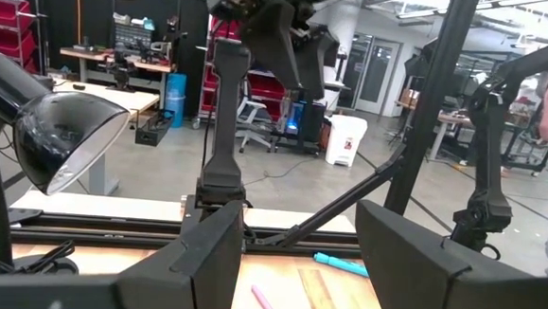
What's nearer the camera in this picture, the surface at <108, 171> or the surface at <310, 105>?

surface at <108, 171>

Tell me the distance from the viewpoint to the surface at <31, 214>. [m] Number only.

0.56

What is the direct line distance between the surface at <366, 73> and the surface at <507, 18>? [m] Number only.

2.25

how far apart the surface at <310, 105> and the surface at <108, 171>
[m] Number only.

2.53

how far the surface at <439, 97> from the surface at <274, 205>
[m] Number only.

2.21

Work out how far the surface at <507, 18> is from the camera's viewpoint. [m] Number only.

4.81

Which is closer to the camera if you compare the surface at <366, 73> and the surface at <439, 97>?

surface at <439, 97>

